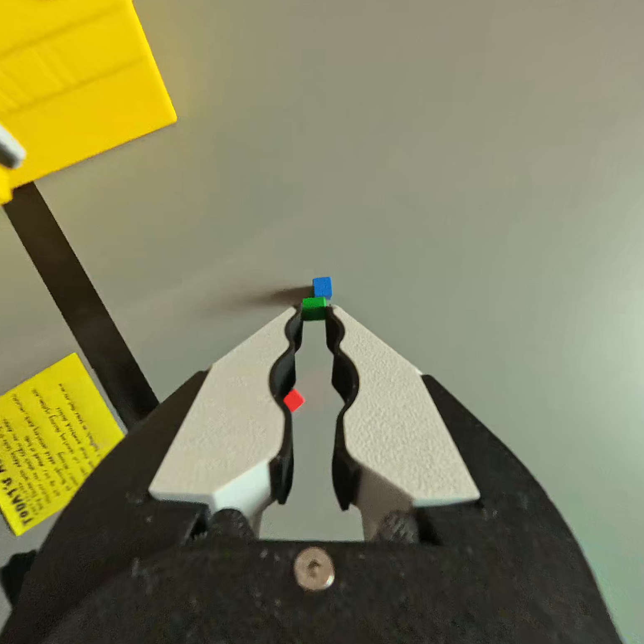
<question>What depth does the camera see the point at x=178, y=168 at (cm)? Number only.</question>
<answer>22.5</answer>
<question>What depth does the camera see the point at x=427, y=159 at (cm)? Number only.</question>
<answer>23.4</answer>
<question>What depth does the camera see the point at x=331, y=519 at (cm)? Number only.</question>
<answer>19.5</answer>
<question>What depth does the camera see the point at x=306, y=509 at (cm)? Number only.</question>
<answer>19.5</answer>
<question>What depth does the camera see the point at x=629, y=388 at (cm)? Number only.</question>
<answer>21.6</answer>
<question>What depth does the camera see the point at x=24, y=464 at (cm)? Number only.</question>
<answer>19.1</answer>
